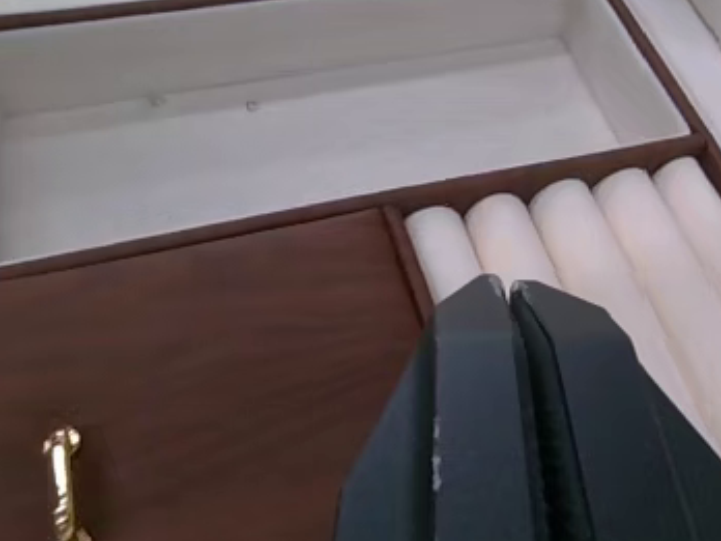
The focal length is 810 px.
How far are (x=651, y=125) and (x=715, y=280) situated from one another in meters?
0.050

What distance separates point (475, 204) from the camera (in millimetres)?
178

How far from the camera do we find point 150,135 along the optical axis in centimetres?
20.6

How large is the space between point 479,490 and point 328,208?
0.111 meters

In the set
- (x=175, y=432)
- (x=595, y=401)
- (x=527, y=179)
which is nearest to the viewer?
(x=595, y=401)

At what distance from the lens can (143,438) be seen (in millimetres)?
137

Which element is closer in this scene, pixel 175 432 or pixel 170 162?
pixel 175 432

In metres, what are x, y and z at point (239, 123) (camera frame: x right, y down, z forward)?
(-0.031, -0.038, 0.210)

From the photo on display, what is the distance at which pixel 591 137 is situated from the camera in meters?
0.217

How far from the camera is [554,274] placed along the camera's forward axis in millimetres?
170

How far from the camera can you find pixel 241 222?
6.42 inches

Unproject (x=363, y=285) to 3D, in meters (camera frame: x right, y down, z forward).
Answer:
(0.001, 0.003, 0.158)

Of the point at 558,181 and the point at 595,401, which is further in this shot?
the point at 558,181

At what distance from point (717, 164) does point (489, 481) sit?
0.147 meters

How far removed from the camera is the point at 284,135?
0.210 meters

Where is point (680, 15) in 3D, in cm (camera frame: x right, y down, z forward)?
(9.0, -7.2, 21.8)

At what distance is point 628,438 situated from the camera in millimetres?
64

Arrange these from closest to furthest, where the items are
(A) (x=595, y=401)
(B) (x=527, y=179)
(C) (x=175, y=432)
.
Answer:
1. (A) (x=595, y=401)
2. (C) (x=175, y=432)
3. (B) (x=527, y=179)

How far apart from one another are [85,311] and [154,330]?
0.50 inches

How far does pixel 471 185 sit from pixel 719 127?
2.78 inches

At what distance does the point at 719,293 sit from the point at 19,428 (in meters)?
0.137

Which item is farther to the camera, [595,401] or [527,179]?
[527,179]

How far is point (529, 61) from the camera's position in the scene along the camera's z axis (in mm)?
229
